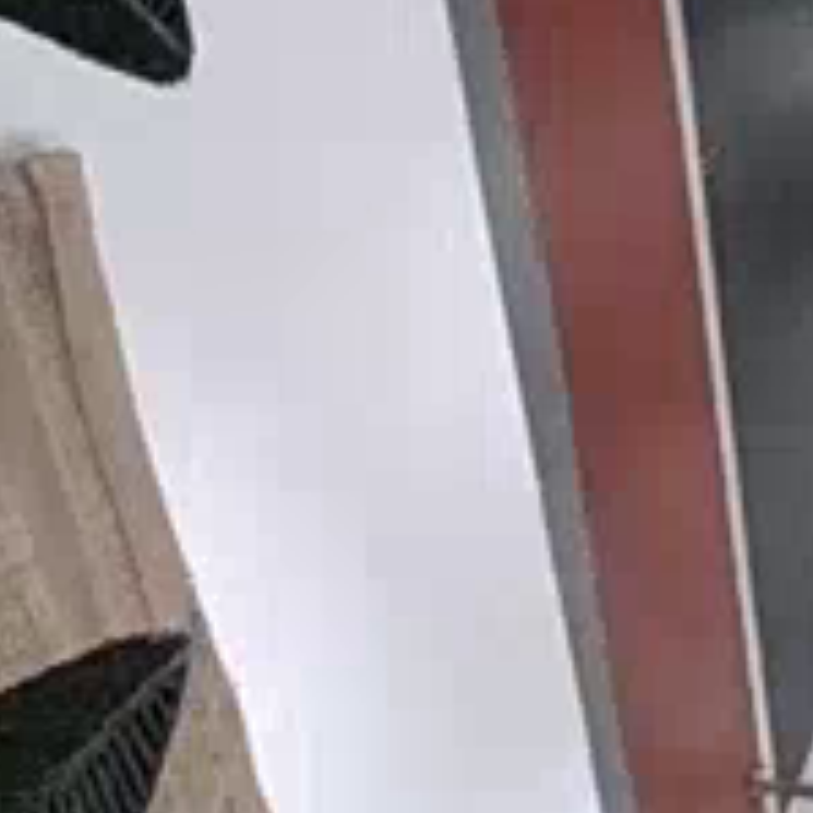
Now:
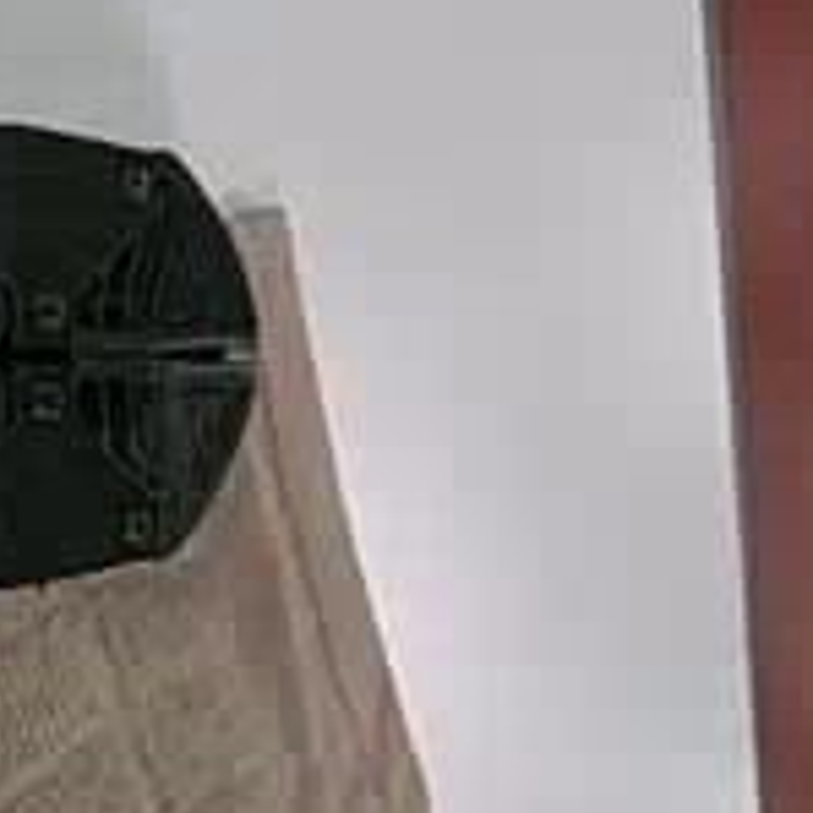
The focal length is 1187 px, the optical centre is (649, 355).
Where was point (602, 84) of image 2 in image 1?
[342, 21]
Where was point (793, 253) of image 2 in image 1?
[606, 270]
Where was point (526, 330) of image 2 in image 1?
[288, 249]
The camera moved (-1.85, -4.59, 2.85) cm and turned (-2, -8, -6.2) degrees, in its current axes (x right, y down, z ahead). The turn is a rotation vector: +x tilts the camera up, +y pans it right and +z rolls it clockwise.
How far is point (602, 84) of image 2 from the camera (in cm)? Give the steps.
In image 1: (342, 21)
Lens distortion: small
With the camera's turn undone = (342, 21) rotated by (2, 8, 6.2) degrees = (550, -38)
Disparity in y = -38 − 84 = -122 px
Pixels from centre = -38 − 355 = -393 px
Depth = (focal length × move down − pixels from centre × move ahead) ÷ disparity = (1187 × (-4.59) − (-393) × 2.85) ÷ (-122) = (-5448.33 − (-1120.05)) ÷ (-122) = -4328.28 ÷ (-122) = 35.5 cm
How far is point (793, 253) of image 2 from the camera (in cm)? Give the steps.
In image 1: (606, 270)
Lens distortion: small
With the camera's turn undone = (606, 270) rotated by (2, 8, 6.2) degrees = (784, 233)
Disparity in y = 233 − 253 = -20 px
Pixels from centre = 233 − 355 = -122 px
Depth = (focal length × move down − pixels from centre × move ahead) ÷ disparity = (1187 × (-4.59) − (-122) × 2.85) ÷ (-20) = (-5448.33 − (-347.7)) ÷ (-20) = -5100.63 ÷ (-20) = 255.0 cm
